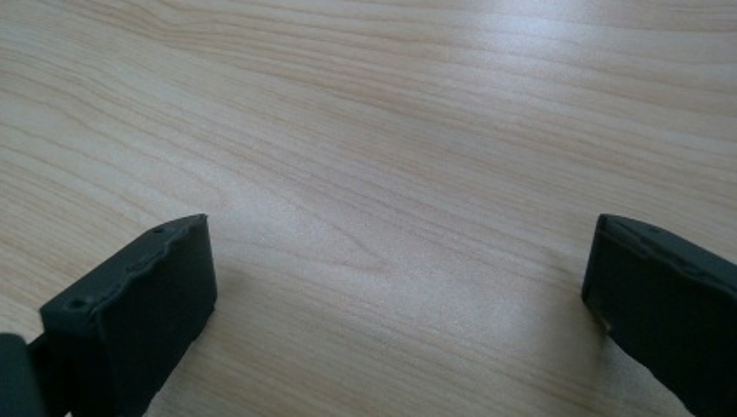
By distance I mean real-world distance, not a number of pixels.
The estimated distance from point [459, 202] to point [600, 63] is 3.1 inches.
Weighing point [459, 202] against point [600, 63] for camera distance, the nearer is point [459, 202].
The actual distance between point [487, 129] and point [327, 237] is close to 2.4 inches.
